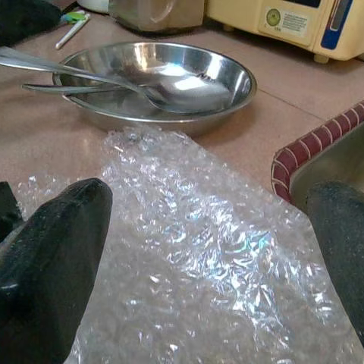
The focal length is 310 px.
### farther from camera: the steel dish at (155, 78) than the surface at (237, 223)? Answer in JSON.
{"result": true}

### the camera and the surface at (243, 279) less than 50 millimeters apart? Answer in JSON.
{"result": false}

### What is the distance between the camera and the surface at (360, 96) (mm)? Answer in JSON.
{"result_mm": 313}

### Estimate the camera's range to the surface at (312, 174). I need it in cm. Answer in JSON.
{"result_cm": 25.1}

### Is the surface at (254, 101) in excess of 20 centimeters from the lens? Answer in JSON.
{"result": true}

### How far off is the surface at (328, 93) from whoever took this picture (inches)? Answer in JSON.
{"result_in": 12.3}

